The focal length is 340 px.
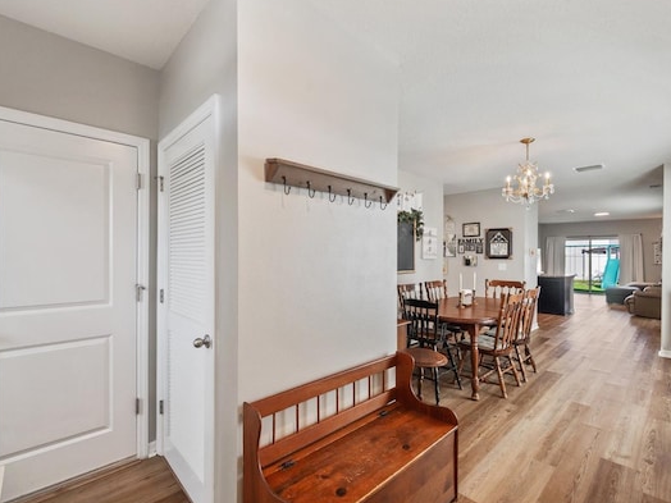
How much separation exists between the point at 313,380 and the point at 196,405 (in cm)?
65

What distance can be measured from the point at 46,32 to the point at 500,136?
362 cm

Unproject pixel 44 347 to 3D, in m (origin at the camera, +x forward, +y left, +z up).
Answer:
(1.88, 1.62, -0.53)

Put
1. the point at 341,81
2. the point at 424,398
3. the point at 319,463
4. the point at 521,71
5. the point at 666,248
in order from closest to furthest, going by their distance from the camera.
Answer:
the point at 319,463, the point at 341,81, the point at 521,71, the point at 424,398, the point at 666,248

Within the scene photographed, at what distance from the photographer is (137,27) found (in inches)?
73.3

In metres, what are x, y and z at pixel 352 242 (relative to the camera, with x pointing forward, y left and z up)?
(1.86, -0.09, 0.05)

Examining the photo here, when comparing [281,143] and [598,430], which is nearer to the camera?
[281,143]

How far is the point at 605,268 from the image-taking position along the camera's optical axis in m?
11.7

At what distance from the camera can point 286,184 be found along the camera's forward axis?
61.2 inches

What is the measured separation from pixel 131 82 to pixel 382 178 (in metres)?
1.72

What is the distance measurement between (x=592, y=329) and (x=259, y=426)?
6.87 meters

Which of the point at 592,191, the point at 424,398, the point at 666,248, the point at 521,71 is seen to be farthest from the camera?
the point at 592,191

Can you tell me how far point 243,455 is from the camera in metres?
1.38

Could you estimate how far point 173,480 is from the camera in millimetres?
1985

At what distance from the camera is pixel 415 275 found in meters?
4.86

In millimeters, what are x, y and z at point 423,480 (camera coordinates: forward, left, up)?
(1584, -410, -1073)

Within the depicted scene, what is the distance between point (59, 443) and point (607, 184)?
24.6 feet

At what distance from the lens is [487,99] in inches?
104

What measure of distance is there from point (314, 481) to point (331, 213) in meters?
1.20

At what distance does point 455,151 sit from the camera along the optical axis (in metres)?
3.94

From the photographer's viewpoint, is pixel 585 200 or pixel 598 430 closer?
pixel 598 430

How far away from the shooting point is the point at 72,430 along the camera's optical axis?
1.96 meters

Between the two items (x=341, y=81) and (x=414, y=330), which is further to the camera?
(x=414, y=330)
